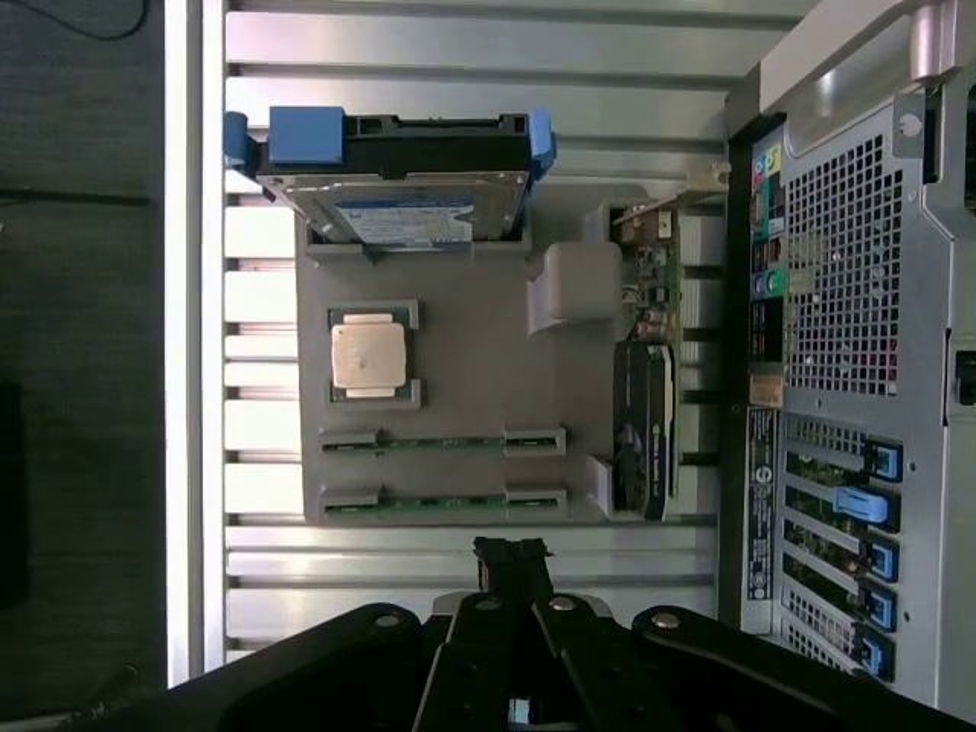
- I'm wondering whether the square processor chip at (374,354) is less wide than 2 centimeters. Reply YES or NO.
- NO.
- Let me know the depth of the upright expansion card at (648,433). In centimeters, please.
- About 30.2 centimeters.
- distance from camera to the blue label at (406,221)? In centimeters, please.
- About 28.7 centimeters.
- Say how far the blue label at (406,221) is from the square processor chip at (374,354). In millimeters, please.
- About 95 millimeters.
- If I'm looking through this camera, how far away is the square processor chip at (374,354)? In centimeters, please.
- About 35.4 centimeters.
